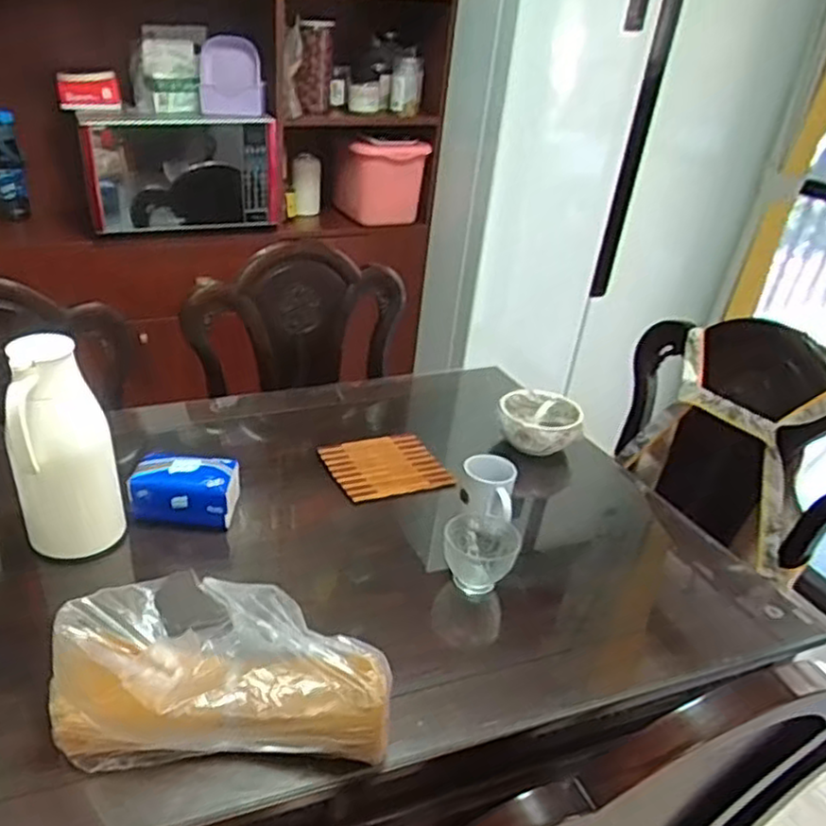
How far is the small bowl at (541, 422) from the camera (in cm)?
137.4
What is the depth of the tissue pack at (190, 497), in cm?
113.9
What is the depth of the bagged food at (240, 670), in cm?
80.3
